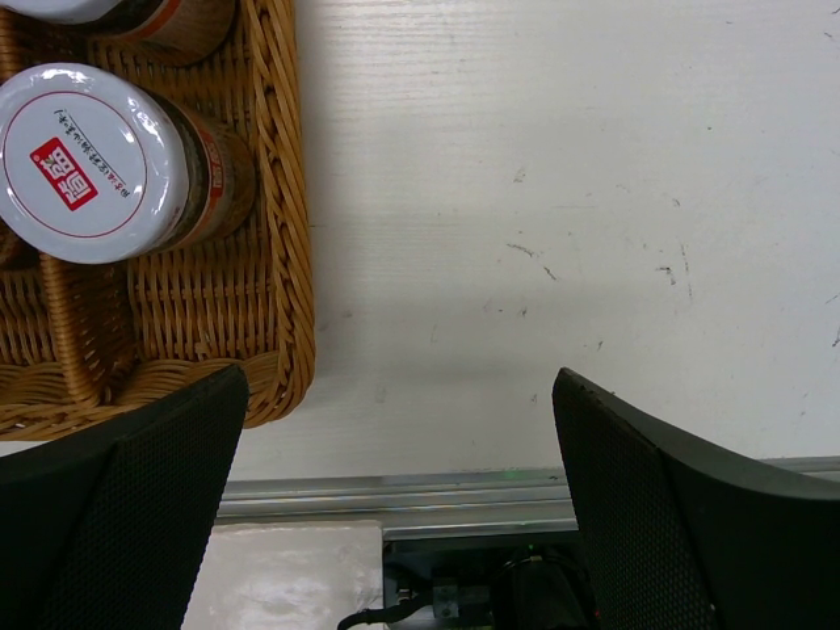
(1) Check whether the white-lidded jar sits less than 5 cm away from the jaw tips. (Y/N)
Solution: N
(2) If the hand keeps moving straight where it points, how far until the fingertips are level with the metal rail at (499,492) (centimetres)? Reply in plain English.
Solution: 4.4 cm ahead.
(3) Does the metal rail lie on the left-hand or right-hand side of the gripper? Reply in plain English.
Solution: For the metal rail, it's right.
